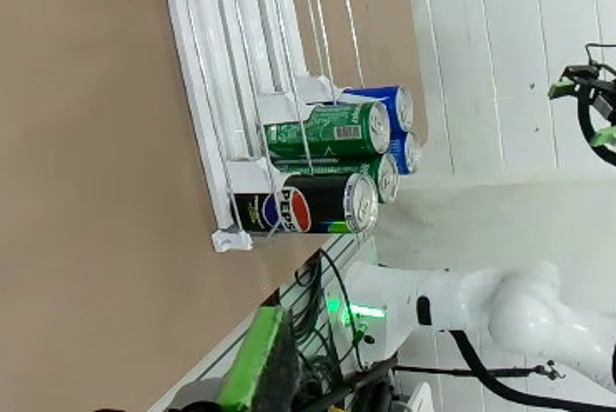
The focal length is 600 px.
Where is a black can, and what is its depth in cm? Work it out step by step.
Location: (318, 204)
Edge pixels: (235, 203), (377, 203)
Apparent span = 377 − 235 = 142 px
True span ≈ 13.6 cm
Depth = focal length × true span ÷ apparent span = 600 × 13.6 ÷ 142 = 57.5 cm
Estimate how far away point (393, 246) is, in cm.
228.0
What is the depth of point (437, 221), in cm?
218.4
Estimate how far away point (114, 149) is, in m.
0.46
